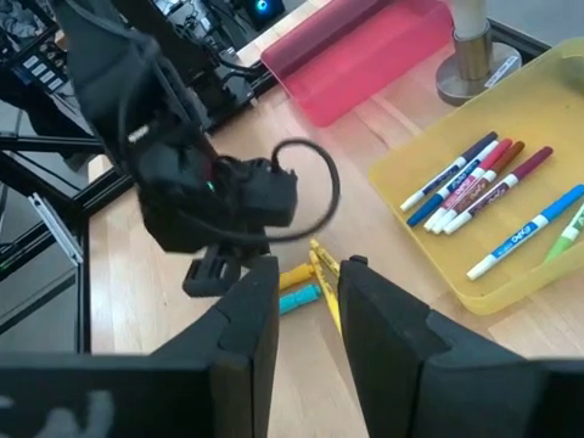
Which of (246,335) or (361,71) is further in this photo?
(361,71)

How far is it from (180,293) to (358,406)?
28.8 centimetres

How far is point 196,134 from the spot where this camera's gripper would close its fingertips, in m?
0.236

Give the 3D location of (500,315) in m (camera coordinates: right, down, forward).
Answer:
(0.187, 0.087, 0.362)

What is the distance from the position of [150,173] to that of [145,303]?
345 mm

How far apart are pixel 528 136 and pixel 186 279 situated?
0.397 m

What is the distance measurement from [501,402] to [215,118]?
2.336 ft

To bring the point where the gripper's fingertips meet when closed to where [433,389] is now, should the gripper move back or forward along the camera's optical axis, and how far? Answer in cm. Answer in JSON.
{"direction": "back", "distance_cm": 5.2}

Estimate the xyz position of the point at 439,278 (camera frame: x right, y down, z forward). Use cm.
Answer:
(14.8, 6.0, 40.3)

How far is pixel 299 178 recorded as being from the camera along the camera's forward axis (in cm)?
56.6

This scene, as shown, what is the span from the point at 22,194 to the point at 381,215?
0.620m

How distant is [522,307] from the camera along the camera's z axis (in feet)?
1.176

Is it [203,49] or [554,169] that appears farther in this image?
[203,49]

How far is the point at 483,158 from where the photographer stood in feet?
1.452

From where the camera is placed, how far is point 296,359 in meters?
0.418

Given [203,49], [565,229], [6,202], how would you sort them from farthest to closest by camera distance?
[6,202]
[203,49]
[565,229]

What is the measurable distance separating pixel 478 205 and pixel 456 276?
0.264 feet

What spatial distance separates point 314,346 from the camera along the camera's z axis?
419mm

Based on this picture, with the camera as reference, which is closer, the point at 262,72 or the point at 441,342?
the point at 441,342

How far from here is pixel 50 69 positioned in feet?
6.004

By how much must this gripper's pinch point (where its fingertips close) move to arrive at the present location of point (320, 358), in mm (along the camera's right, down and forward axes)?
(26, 127, 299)

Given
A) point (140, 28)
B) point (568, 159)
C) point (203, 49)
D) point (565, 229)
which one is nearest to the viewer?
point (565, 229)

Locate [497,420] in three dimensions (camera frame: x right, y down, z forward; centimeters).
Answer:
(2.3, 2.2, 4.5)

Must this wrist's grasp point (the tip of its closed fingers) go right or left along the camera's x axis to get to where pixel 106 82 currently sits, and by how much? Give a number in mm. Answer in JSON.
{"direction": "left", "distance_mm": 148}

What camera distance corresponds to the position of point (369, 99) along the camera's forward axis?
23.33 inches

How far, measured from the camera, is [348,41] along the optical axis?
2.260ft

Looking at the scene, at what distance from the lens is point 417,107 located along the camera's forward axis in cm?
54.1
